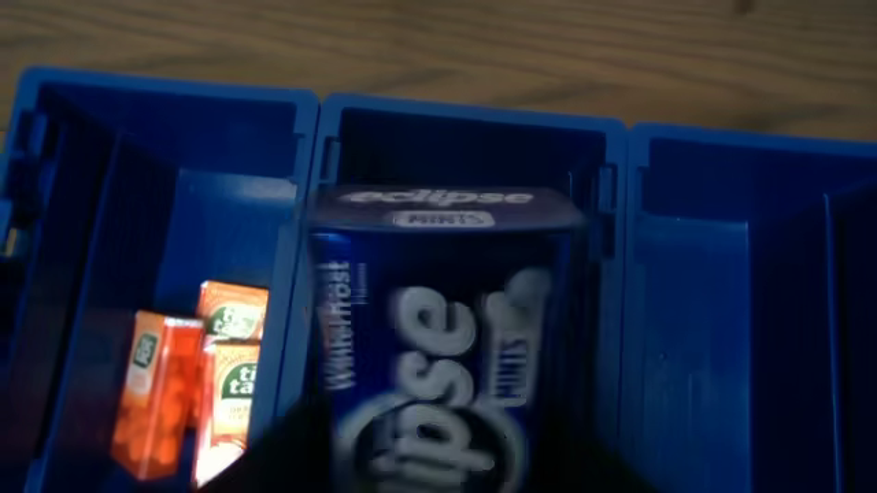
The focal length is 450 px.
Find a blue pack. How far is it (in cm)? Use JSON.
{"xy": [443, 260], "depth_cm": 6.8}
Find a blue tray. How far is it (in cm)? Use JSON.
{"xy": [162, 173], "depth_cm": 20.0}
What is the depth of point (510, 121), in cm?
14.5
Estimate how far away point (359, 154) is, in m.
0.167
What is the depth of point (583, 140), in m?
0.149
